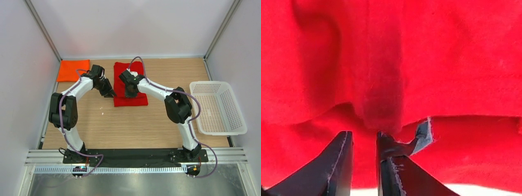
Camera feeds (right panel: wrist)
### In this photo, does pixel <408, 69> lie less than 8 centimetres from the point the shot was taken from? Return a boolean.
False

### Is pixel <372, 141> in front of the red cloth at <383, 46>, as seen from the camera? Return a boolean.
False

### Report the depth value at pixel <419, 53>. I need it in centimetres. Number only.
13.7

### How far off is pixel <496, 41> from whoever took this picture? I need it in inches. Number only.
5.4

